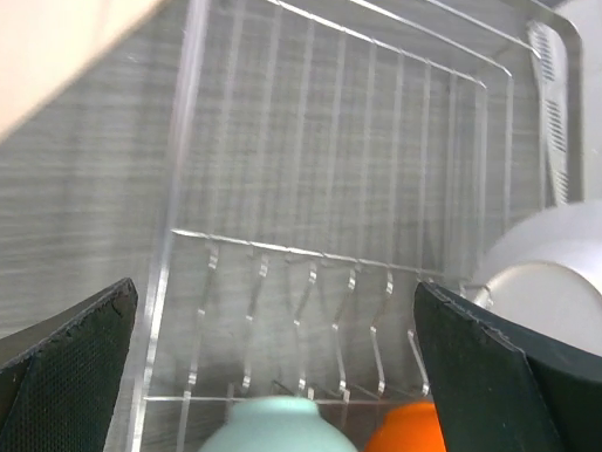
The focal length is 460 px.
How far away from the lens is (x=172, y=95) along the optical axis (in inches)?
13.31

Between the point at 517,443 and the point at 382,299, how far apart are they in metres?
0.310

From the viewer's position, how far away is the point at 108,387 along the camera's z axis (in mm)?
122

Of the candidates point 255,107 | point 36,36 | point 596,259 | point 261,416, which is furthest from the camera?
point 255,107

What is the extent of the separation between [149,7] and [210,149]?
0.369ft

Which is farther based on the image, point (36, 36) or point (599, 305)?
point (36, 36)

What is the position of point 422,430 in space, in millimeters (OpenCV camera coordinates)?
(77, 130, 288)

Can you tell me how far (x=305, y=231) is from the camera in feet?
1.220

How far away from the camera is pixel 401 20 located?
446 millimetres

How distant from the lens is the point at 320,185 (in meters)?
0.384

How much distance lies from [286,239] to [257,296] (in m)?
0.051

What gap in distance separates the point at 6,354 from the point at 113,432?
0.241 meters

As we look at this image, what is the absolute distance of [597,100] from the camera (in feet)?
1.525

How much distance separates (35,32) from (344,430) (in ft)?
1.200

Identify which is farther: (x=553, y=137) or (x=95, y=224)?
(x=553, y=137)

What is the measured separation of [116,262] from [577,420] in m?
0.288

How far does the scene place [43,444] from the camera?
8.8 centimetres

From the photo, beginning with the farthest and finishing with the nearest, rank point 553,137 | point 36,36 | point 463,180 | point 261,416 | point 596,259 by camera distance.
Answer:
point 553,137, point 463,180, point 36,36, point 596,259, point 261,416

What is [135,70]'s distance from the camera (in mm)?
328

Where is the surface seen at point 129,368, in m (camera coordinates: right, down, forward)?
(-0.114, 0.095, 0.300)

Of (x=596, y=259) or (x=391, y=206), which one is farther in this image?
(x=391, y=206)

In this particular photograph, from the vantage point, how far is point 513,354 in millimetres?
90

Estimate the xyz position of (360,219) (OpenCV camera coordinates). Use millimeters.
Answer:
(51, -5, 397)
